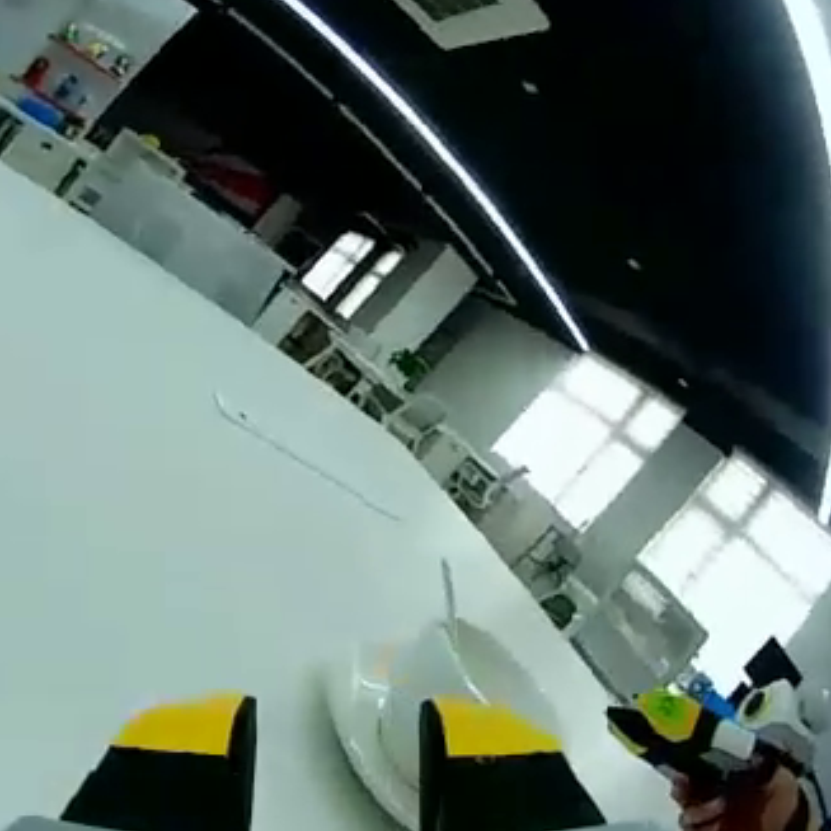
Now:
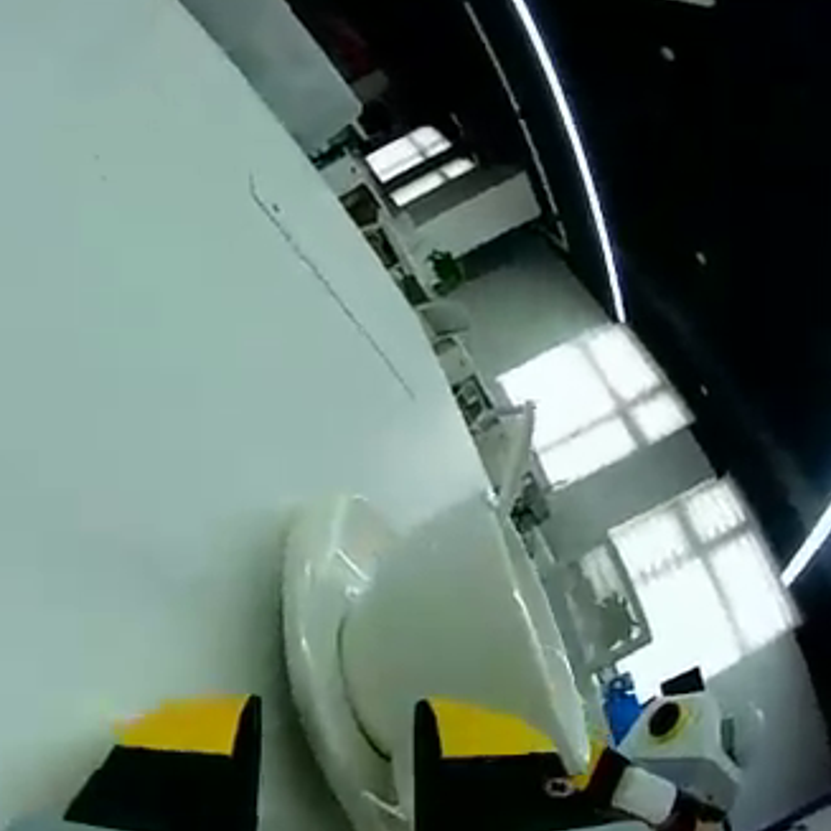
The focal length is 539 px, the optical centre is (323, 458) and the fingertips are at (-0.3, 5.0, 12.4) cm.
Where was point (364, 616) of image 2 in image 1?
[391, 715]
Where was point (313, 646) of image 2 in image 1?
[360, 742]
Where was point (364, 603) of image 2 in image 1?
[389, 706]
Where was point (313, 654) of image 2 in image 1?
[360, 746]
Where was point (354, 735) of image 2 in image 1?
[400, 785]
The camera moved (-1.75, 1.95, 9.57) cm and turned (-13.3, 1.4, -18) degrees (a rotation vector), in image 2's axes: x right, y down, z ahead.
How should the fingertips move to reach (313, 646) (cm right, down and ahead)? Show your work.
Match in image 1: (360, 742)
Lens distortion: too large to triangulate
Depth: about 13.9 cm
Right of the camera: about -0.3 cm
Down from the camera: about 5.1 cm
From the fingertips = (right, down, depth) - fingertips = (-0.3, 5.1, 13.9) - (-0.3, 5.0, 12.4) = (0.0, 0.1, 1.5) cm
If I closed now, would that point be between the fingertips? maybe
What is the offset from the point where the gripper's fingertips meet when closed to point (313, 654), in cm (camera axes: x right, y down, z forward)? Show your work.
Match in image 1: (360, 746)
Lens distortion: too large to triangulate
Depth: about 13.7 cm
Right of the camera: about -0.3 cm
Down from the camera: about 5.2 cm
From the fingertips = (right, down, depth) - fingertips = (-0.3, 5.2, 13.7) - (-0.3, 5.0, 12.4) = (0.0, 0.2, 1.3) cm
If I closed now, would that point be between the fingertips? maybe
